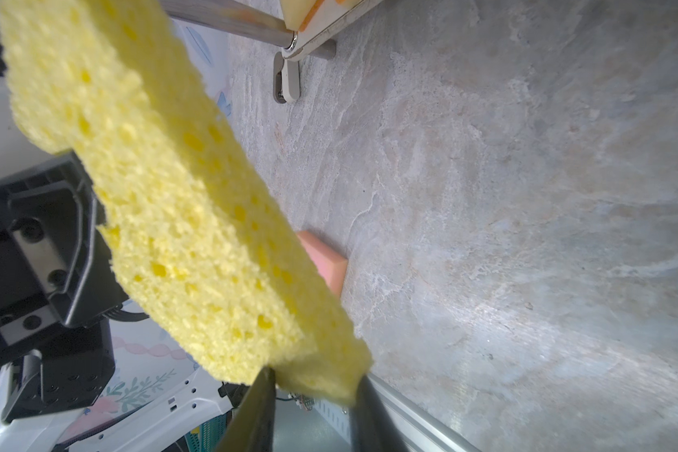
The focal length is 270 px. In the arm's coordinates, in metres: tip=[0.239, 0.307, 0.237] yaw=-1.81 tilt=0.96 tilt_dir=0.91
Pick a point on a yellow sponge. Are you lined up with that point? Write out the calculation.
Yellow sponge: pixel (211, 261)
Going straight down, the gripper lands at: (516, 267)
Error right in the picture ~ -0.002 m
Error up in the picture ~ 0.045 m
Picture right, in the arm's axes = (cos(yaw), sin(yaw)) = (cos(-1.81), sin(-1.81)) = (-0.237, -0.972)
Picture up, in the arm's axes = (-sin(yaw), cos(yaw)) = (0.972, -0.237)
Move = error right * picture right + error up * picture up = -0.002 * (-0.237, -0.972) + 0.045 * (0.972, -0.237) = (0.044, -0.009) m
Target = tip + move = (0.239, 0.307) + (0.044, -0.009) = (0.283, 0.298) m
Distance to move = sqrt(0.044**2 + (-0.009)**2) = 0.045 m
Lined up (within 0.02 m)? 0.045 >= 0.02, so no
